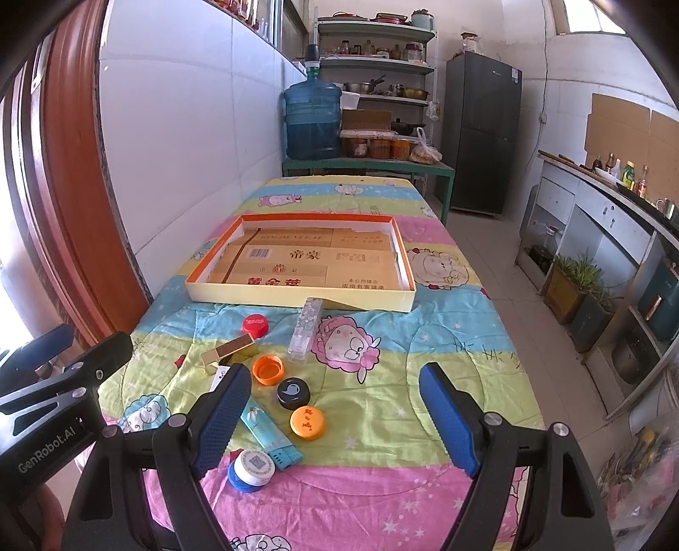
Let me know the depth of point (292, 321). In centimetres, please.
30.4 centimetres
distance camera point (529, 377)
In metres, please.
0.792 metres
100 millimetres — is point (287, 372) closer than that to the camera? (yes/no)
no
